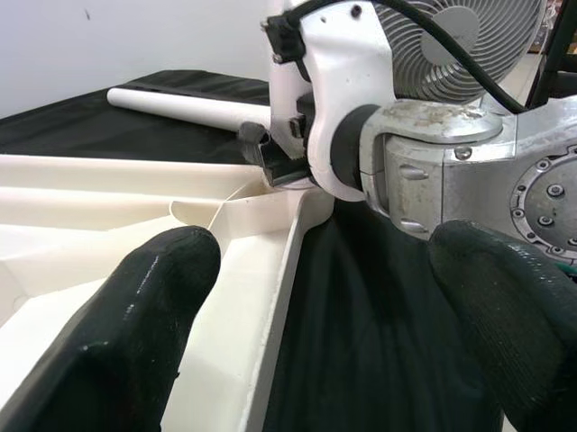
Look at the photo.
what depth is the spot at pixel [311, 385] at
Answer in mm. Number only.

170

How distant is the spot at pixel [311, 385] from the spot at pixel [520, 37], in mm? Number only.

447

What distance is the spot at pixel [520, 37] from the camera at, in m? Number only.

0.413

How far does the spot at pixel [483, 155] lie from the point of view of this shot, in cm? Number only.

13.2

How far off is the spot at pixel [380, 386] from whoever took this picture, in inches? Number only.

6.6

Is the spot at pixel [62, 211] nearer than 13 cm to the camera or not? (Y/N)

N

